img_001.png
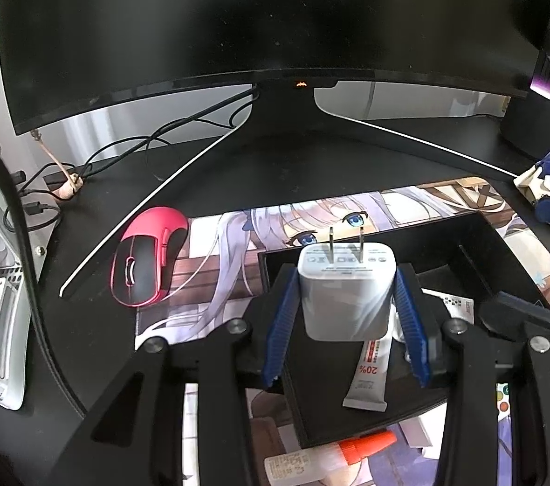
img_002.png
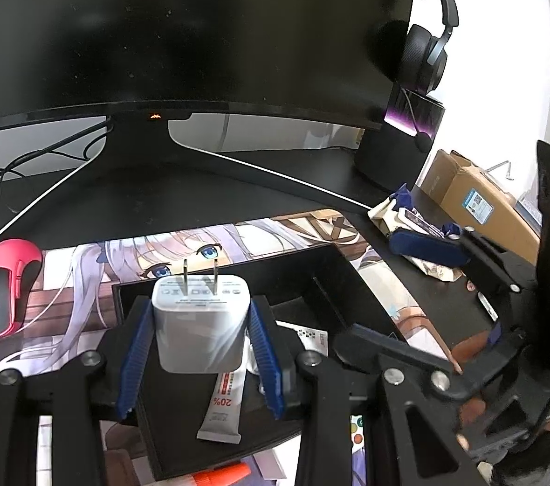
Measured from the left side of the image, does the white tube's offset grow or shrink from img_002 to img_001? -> grow
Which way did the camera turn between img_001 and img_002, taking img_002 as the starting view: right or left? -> left
